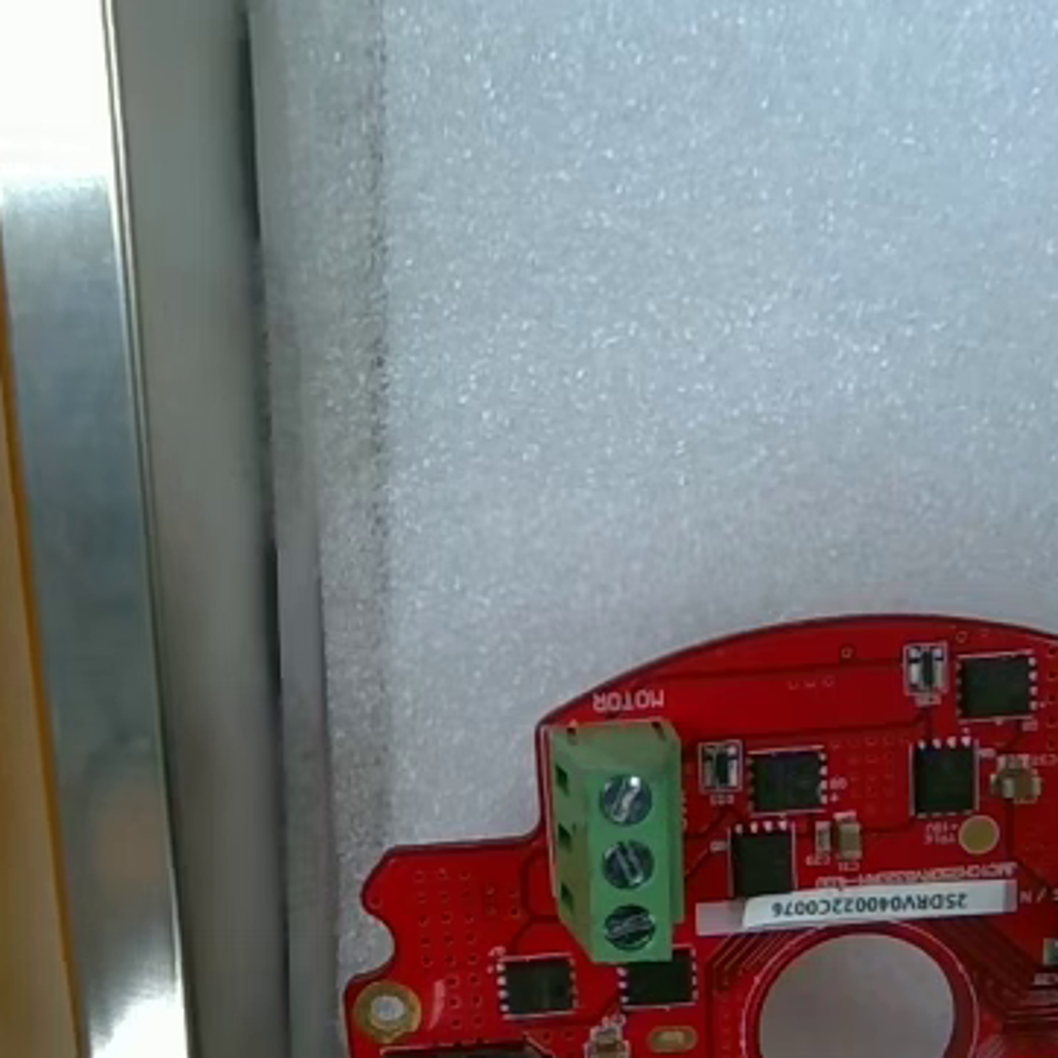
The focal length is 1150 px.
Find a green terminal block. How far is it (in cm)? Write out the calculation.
Location: (615, 808)
Edge pixels: (616, 723), (616, 963)
Size in pixels = 963 − 723 = 240 px
True size ≈ 2.2 cm
Distance = focal length × true size / size in pixels = 1150 × 2.2 / 240 = 10.5 cm
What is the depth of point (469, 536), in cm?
11.8
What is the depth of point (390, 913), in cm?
11.2
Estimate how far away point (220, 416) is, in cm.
10.7
